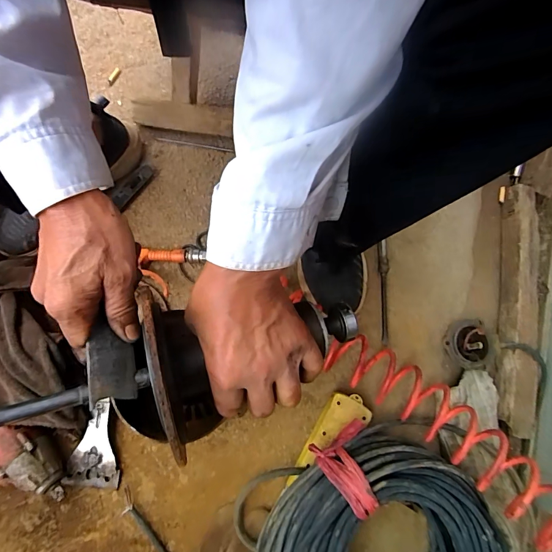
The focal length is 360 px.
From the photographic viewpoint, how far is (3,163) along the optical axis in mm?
248

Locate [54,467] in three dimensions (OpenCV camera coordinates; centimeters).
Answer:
(-27.4, 23.7, 44.3)

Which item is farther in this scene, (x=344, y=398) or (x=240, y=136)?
(x=344, y=398)

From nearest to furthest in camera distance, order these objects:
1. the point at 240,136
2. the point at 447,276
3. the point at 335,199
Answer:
1. the point at 240,136
2. the point at 335,199
3. the point at 447,276

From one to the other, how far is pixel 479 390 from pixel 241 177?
475 mm

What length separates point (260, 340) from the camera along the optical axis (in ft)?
0.879

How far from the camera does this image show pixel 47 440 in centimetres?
45.8

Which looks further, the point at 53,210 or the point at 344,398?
the point at 344,398

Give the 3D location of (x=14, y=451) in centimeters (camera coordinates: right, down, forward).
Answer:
(-31.4, 21.1, 43.0)

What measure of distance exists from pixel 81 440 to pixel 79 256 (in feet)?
1.120

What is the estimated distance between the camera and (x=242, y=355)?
0.860 feet

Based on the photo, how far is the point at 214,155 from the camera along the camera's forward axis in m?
0.604

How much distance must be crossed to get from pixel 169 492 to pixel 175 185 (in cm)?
45.1

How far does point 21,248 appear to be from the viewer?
0.514 meters

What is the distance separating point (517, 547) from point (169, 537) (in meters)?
0.442

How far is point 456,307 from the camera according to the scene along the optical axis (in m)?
0.545

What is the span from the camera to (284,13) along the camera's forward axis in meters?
0.185

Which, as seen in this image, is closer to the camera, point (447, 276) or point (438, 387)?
point (438, 387)

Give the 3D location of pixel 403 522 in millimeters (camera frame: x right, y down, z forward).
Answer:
(169, 327, 475)

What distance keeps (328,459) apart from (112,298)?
309mm

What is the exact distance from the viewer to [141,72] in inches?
25.43

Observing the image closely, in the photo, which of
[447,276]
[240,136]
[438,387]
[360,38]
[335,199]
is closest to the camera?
[360,38]

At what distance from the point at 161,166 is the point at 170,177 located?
23 mm
